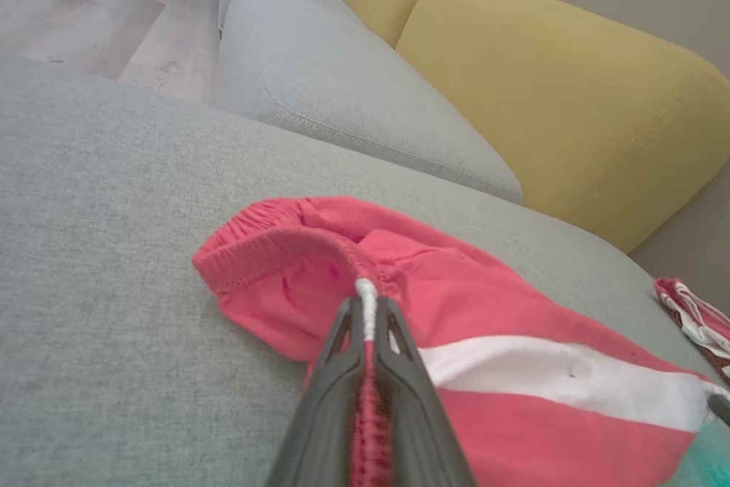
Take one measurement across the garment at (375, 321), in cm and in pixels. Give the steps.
Physical span ≈ 22.2 cm
Opposite edges: (218, 230), (657, 484)
Span in the image = √((657 - 218)² + (484 - 230)²) = 507 px
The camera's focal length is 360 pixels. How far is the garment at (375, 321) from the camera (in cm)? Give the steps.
Depth = focal length · physical span / span in the image = 360 · 22.2 / 507 = 15.8 cm
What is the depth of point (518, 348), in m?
0.152
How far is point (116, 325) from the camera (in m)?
0.126
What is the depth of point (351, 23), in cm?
109.4
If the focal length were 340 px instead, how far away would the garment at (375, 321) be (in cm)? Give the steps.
Depth = focal length · physical span / span in the image = 340 · 22.2 / 507 = 14.9 cm
